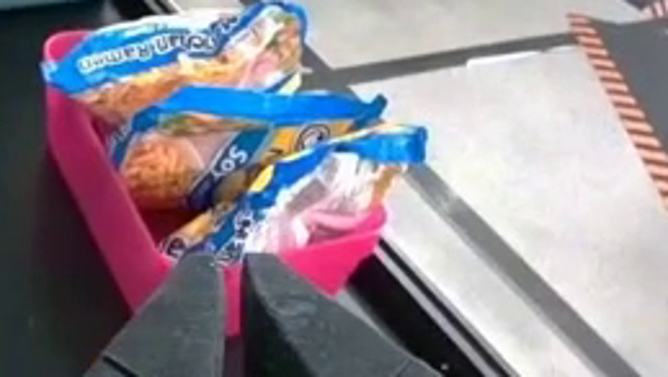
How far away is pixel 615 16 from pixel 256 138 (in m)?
2.87

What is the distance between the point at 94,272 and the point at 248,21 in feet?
0.49

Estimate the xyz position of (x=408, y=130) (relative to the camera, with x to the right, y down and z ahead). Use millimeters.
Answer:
(33, -28, 412)

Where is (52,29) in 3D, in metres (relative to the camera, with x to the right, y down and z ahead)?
(-0.198, -0.112, 0.567)

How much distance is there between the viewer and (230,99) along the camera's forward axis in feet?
1.27

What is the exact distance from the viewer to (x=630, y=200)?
2.24 meters

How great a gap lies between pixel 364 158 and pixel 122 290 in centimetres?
13.5

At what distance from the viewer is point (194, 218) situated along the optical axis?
16.45 inches

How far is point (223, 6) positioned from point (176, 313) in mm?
2362

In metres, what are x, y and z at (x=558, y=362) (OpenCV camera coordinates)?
(0.416, 0.331, 1.736)

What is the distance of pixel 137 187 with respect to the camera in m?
0.40

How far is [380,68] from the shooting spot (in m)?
2.36

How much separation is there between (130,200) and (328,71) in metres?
1.92

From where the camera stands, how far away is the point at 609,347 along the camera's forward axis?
181.5cm

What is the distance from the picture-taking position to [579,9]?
3.02 m

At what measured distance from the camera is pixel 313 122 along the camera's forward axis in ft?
1.33

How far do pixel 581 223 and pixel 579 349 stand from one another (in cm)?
40.8

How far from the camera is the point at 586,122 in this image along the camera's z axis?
2466mm
